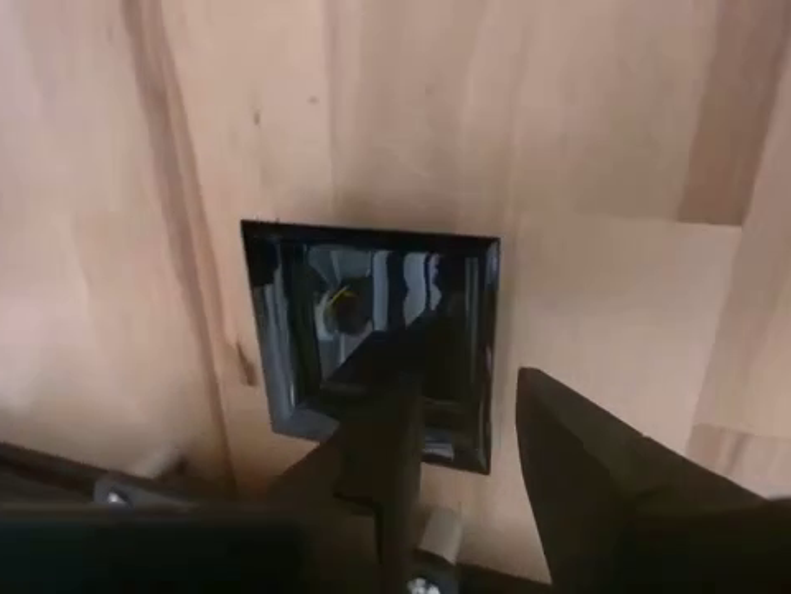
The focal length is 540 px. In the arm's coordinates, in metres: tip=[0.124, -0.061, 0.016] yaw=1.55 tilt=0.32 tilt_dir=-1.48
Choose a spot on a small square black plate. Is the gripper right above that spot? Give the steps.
Small square black plate: pixel (368, 337)
Spot straight below the gripper: (482, 368)
Offset right in the image ≈ -0.027 m
Offset up in the image ≈ 0.003 m
Image right, in the arm's axes = (cos(yaw), sin(yaw)) = (cos(1.55), sin(1.55)) = (0.021, 1.000)
Image up, in the arm's axes = (-sin(yaw), cos(yaw)) = (-1.000, 0.021)
Move = offset right · image right + offset up · image up = -0.027 · (0.021, 1.000) + 0.003 · (-1.000, 0.021) = (-0.004, -0.027) m
Goal = tip + move = (0.124, -0.061) + (-0.004, -0.027) = (0.120, -0.088) m
Distance to move = √((-0.004)² + (-0.027)²) = 0.027 m
Lined up (within 0.02 m)? 0.027 ≥ 0.02, so no
